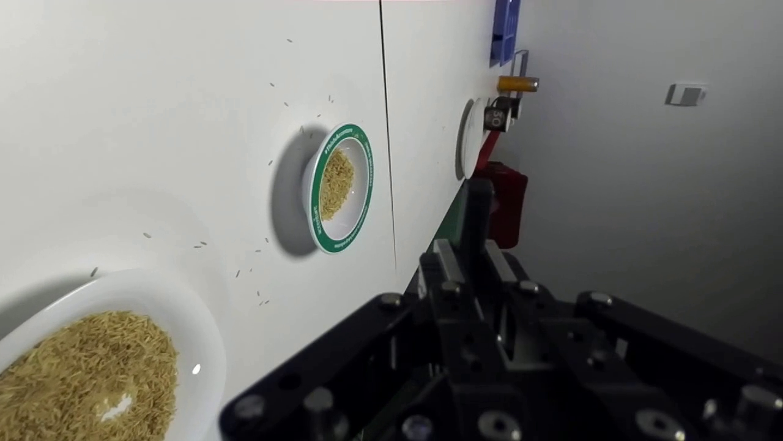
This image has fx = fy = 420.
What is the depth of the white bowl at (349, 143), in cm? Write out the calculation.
True size ≈ 16.1 cm
Edge pixels: (337, 125), (337, 252)
Size in the image = 252 - 125 = 127 px
Distance = focal length · true size / size in the image = 420 · 16.1 / 127 = 53.2 cm
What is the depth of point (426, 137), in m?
0.950
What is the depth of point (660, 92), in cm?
181.2
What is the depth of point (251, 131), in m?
0.416
